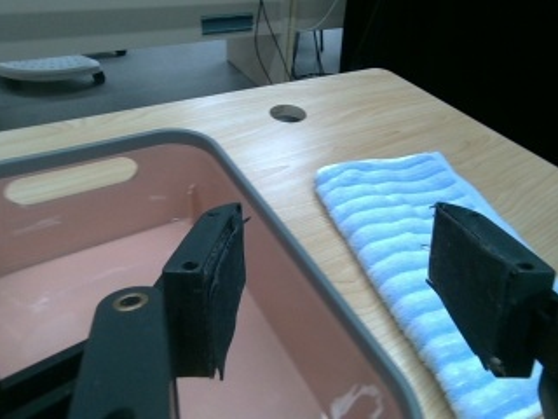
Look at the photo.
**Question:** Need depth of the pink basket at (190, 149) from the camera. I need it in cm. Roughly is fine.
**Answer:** About 30 cm.

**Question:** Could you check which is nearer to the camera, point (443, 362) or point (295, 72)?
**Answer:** Point (443, 362).

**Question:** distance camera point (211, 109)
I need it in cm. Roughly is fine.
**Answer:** About 50 cm.

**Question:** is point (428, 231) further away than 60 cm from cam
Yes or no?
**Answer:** No.

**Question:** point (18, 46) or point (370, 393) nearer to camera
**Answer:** Point (370, 393).

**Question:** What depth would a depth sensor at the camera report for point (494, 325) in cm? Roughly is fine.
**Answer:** About 7 cm.

